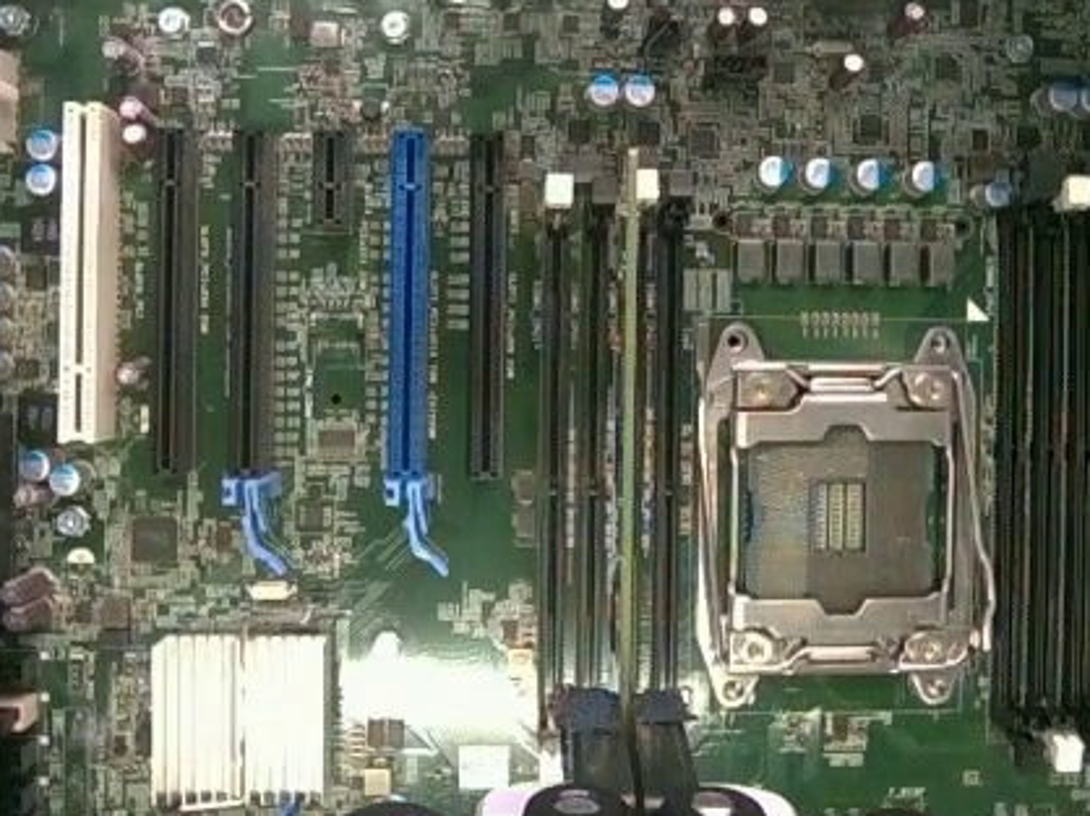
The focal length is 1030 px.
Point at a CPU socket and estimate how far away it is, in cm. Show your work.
Position in the image: (838, 491)
Opposite edges: (844, 363), (844, 671)
Size in pixels = 671 - 363 = 308 px
True size ≈ 8.3 cm
Depth = focal length * true size / size in pixels = 1030 * 8.3 / 308 = 27.8 cm
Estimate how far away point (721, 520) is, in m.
0.28
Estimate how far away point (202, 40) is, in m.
0.27
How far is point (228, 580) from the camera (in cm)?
27.1
